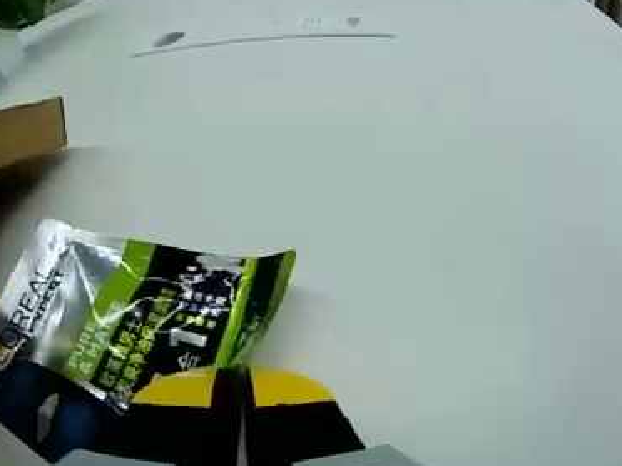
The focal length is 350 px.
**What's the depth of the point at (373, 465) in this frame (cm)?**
5.9 cm

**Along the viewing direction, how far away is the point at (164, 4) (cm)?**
47.2 cm

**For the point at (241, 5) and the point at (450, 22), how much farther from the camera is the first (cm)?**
8.6 cm

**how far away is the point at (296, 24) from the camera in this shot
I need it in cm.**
31.7 cm

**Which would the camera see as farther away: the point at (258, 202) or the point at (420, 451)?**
the point at (258, 202)

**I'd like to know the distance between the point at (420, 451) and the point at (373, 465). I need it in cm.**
6.1 cm

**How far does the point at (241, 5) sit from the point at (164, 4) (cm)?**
20.2 cm

